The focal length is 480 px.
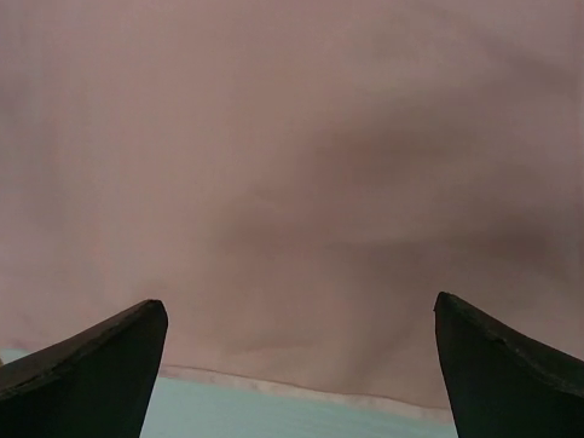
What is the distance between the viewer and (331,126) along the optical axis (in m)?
0.208

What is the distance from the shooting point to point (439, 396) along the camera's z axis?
0.672 ft

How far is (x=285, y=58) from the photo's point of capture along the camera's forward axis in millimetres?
213

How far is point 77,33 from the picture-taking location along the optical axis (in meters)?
0.275

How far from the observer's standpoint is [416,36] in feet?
0.599

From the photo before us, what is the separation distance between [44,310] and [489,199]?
30.4 cm

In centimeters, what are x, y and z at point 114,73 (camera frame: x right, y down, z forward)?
(-9.6, -7.9, 26.7)

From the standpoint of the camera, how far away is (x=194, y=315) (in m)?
0.274

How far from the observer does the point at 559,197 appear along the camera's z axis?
167 millimetres

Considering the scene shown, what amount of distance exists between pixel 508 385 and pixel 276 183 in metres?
0.155

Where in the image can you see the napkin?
[289,133]

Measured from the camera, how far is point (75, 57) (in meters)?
0.278

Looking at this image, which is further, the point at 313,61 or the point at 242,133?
the point at 242,133

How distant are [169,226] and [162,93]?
71 millimetres

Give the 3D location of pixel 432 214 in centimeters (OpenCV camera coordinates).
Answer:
(5.7, -0.2, 19.2)

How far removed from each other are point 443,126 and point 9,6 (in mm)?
274

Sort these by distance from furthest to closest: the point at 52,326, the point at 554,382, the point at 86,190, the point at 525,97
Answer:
1. the point at 52,326
2. the point at 86,190
3. the point at 525,97
4. the point at 554,382

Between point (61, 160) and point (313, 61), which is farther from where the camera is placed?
point (61, 160)
